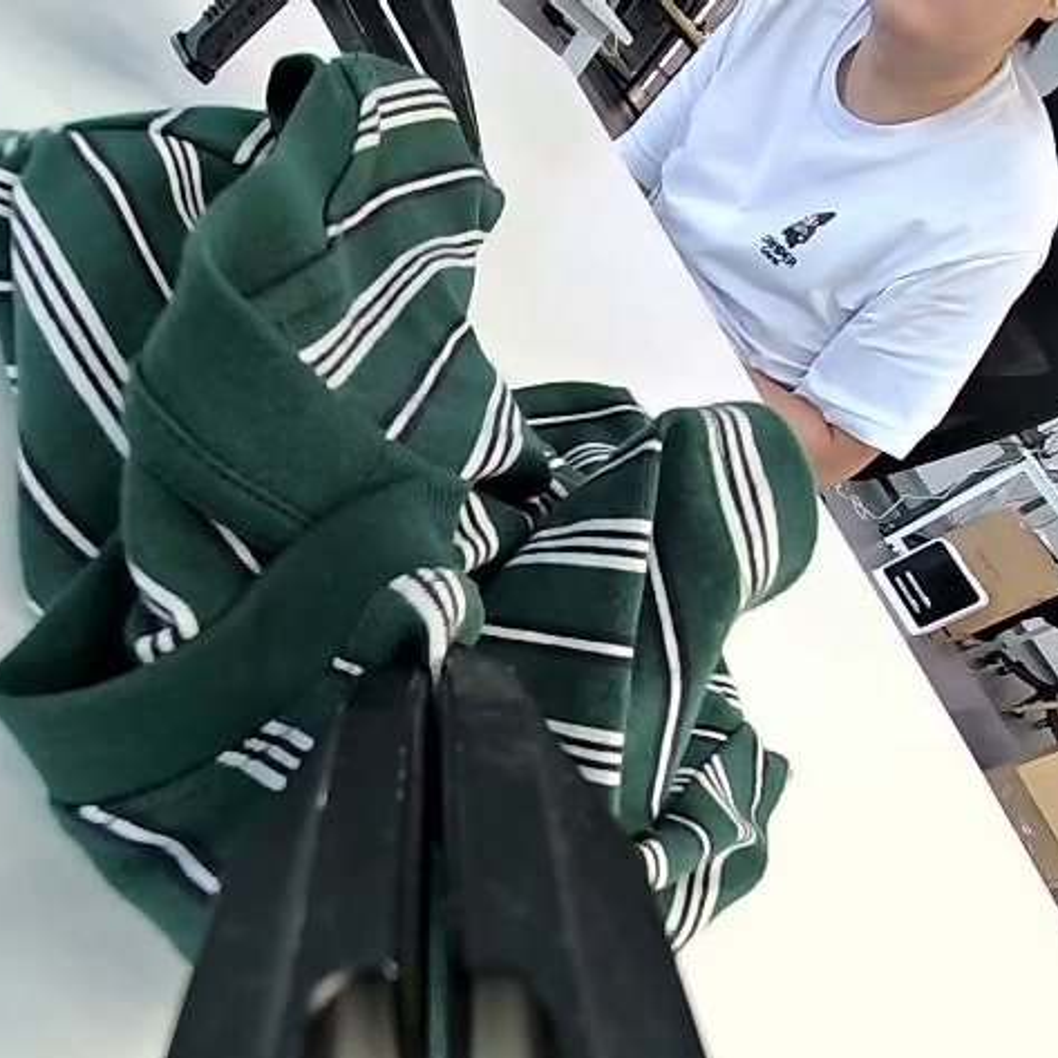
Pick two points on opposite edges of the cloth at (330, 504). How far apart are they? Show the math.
Real span ~ 15.4 cm
Edge pixels: (21, 512), (812, 494)
Apparent span = sqrt((812 - 21)**2 + (512 - 494)**2) = 791 px
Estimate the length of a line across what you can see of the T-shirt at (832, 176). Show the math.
Real span ~ 44.0 cm
Edge pixels: (683, 69), (1010, 304)
Apparent span = sqrt((1010 - 683)**2 + (304 - 69)**2) = 403 px
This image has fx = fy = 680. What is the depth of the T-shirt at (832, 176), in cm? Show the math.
Depth = focal length * real span / apparent span = 680 * 44.0 / 403 = 74.2 cm
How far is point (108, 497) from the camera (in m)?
0.129
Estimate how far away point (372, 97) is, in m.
0.144
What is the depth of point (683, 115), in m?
0.791
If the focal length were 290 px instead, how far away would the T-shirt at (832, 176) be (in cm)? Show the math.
Depth = focal length * real span / apparent span = 290 * 44.0 / 403 = 31.7 cm
